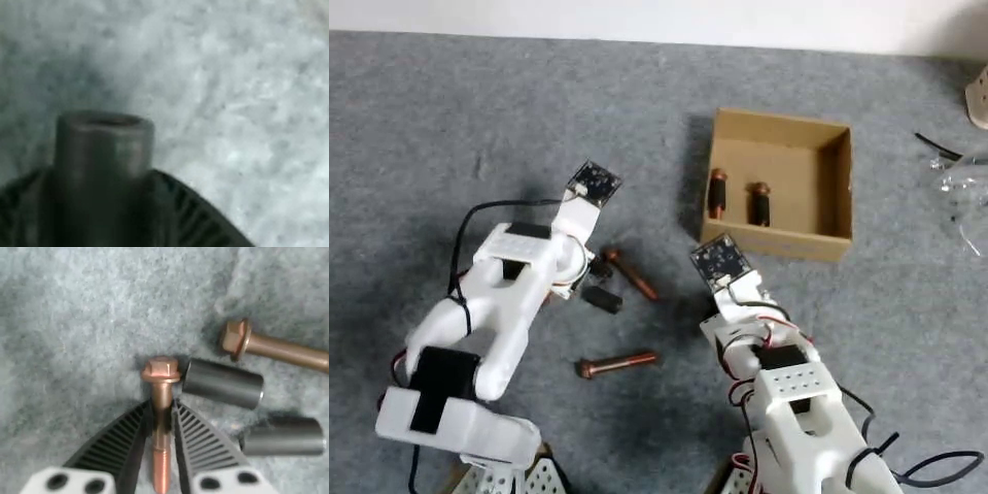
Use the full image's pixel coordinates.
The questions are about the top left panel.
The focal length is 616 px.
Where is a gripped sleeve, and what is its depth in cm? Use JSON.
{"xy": [99, 209], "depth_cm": 10.7}
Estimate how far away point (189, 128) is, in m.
0.134
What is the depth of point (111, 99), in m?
0.132
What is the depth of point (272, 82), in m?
0.139
